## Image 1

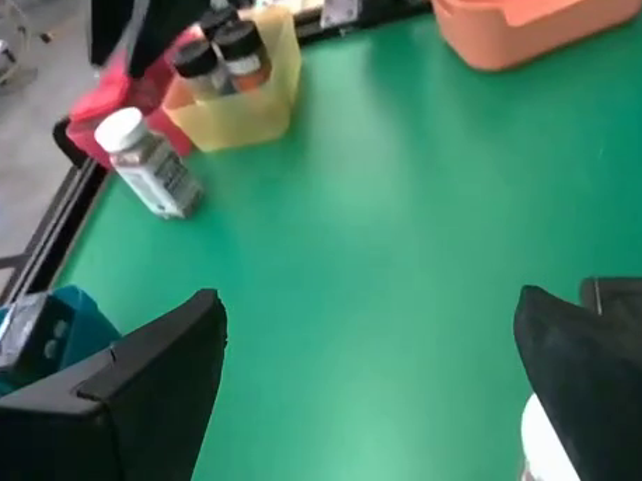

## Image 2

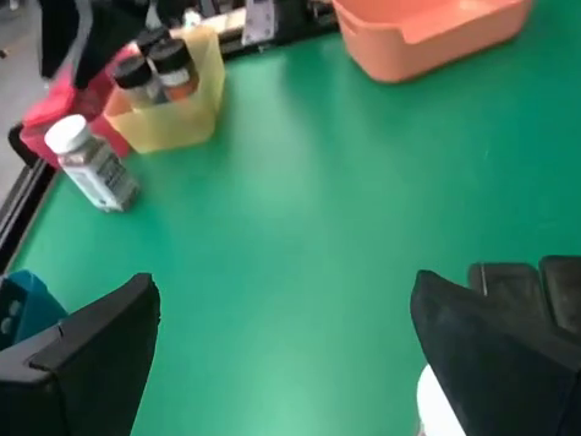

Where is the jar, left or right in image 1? left
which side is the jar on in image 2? left
